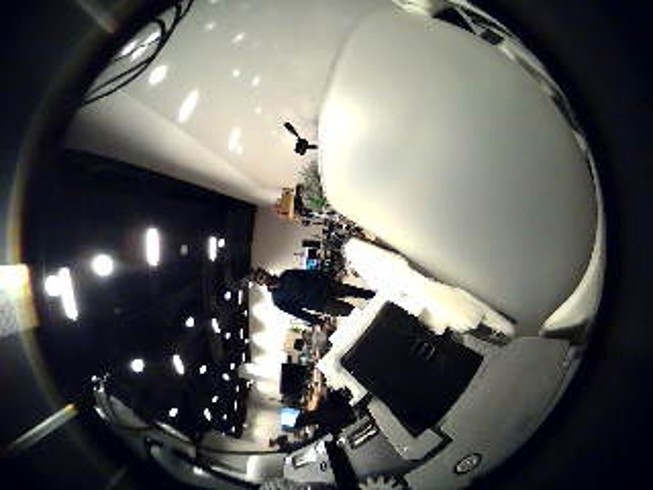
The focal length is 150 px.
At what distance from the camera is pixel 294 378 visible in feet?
5.58

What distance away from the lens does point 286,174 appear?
67.09 inches

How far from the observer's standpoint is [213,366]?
312.2cm

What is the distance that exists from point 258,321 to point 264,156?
242.96 inches

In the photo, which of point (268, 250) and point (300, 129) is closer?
point (300, 129)

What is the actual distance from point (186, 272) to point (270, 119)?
3631 mm

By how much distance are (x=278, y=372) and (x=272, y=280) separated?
681.6cm

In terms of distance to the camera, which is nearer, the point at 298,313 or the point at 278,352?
the point at 298,313

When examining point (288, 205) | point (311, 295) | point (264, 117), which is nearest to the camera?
point (264, 117)

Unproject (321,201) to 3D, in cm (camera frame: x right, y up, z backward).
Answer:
(-5.3, 31.6, -122.4)

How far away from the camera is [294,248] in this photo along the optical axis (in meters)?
5.34

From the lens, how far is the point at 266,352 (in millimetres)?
5503

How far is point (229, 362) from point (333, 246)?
5.53m

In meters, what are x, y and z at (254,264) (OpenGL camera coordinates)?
(-2.677, -0.851, -5.336)

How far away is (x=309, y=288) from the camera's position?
153.8 cm

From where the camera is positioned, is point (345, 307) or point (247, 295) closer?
point (345, 307)

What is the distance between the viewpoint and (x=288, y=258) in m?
5.35

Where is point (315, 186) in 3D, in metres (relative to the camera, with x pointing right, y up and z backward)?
(-0.102, 0.434, -1.220)

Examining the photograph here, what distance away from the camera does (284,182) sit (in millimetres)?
2023

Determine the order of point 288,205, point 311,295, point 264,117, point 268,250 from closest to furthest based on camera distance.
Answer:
point 264,117 < point 311,295 < point 288,205 < point 268,250

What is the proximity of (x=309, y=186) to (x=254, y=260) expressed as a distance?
16.231ft

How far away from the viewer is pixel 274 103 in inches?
23.89

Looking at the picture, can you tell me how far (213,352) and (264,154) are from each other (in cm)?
532.3
